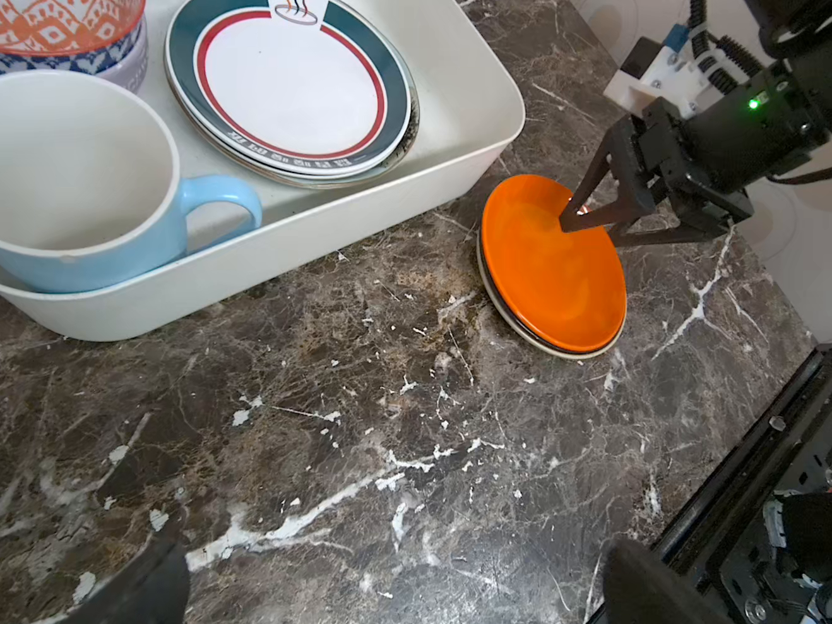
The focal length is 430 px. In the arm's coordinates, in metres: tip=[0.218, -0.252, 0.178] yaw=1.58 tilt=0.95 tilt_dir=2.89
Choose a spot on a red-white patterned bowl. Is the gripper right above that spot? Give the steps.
Red-white patterned bowl: pixel (14, 0)
Spot straight below the gripper: (287, 553)
Gap right in the image: about -0.196 m
Gap up in the image: about 0.282 m
Image right, in the arm's axes = (cos(yaw), sin(yaw)) = (cos(1.58), sin(1.58)) = (-0.009, 1.000)
Image up, in the arm's axes = (-sin(yaw), cos(yaw)) = (-1.000, -0.009)
Move = gap right * image right + gap up * image up = -0.196 * (-0.009, 1.000) + 0.282 * (-1.000, -0.009) = (-0.280, -0.199) m
Target = tip + move = (0.218, -0.252) + (-0.280, -0.199) = (-0.062, -0.451) m
Length of the move = sqrt((-0.280)^2 + (-0.199)^2) = 0.344 m
Lined up (within 0.02 m)? 0.344 >= 0.02, so no
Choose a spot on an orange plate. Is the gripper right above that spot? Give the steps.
Orange plate: pixel (557, 274)
Spot straight below the gripper: (287, 553)
Gap right in the image: about 0.215 m
Gap up in the image: about 0.206 m
Image right, in the arm's axes = (cos(yaw), sin(yaw)) = (cos(1.58), sin(1.58)) = (-0.009, 1.000)
Image up, in the arm's axes = (-sin(yaw), cos(yaw)) = (-1.000, -0.009)
Move = gap right * image right + gap up * image up = 0.215 * (-0.009, 1.000) + 0.206 * (-1.000, -0.009) = (-0.208, 0.213) m
Target = tip + move = (0.218, -0.252) + (-0.208, 0.213) = (0.010, -0.039) m
Length of the move = sqrt((-0.208)^2 + 0.213^2) = 0.298 m
Lined up (within 0.02 m)? 0.298 >= 0.02, so no
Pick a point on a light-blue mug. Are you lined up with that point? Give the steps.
Light-blue mug: pixel (52, 158)
Spot straight below the gripper: (287, 553)
Gap right in the image: about -0.138 m
Gap up in the image: about 0.162 m
Image right, in the arm's axes = (cos(yaw), sin(yaw)) = (cos(1.58), sin(1.58)) = (-0.009, 1.000)
Image up, in the arm's axes = (-sin(yaw), cos(yaw)) = (-1.000, -0.009)
Move = gap right * image right + gap up * image up = -0.138 * (-0.009, 1.000) + 0.162 * (-1.000, -0.009) = (-0.161, -0.139) m
Target = tip + move = (0.218, -0.252) + (-0.161, -0.139) = (0.057, -0.391) m
Length of the move = sqrt((-0.161)^2 + (-0.139)^2) = 0.213 m
Lined up (within 0.02 m)? 0.213 >= 0.02, so no
